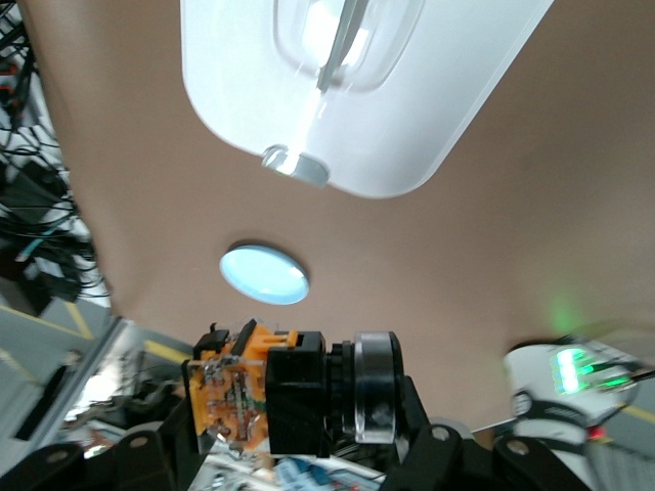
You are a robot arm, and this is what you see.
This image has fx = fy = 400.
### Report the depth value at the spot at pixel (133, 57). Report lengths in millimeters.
515 mm

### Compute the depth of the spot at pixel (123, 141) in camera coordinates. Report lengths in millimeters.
641 mm

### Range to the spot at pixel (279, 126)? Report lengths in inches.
14.0 in

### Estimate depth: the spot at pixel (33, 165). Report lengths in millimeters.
764 mm

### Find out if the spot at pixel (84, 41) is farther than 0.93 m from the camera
no

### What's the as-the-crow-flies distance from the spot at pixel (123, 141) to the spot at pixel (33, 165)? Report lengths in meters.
0.270 m

